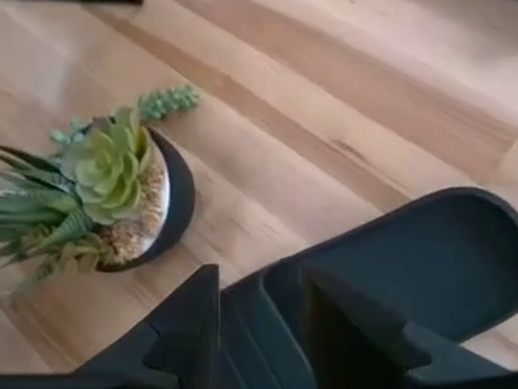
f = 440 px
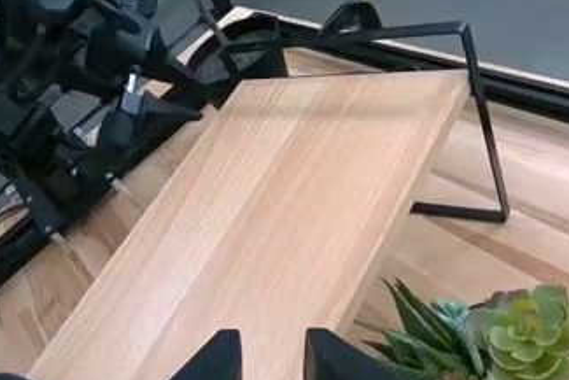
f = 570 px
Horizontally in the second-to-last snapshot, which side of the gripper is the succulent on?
left
